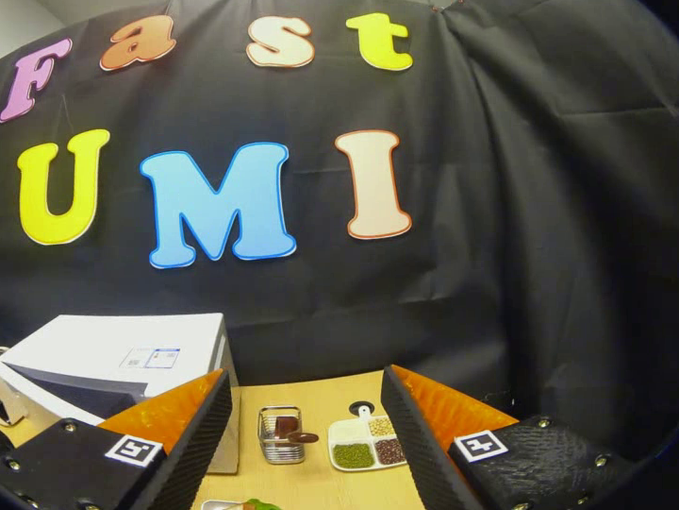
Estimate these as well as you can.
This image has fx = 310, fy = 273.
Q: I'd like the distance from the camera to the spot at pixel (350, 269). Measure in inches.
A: 27.5 in
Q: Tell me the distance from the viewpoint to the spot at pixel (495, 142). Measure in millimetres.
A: 708 mm
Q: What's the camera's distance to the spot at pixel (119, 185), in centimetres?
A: 52.4 cm
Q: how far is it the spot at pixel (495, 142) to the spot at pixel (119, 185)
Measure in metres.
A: 0.964 m
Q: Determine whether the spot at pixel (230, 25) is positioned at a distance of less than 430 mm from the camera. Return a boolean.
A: false
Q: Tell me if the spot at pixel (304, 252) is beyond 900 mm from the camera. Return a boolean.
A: false
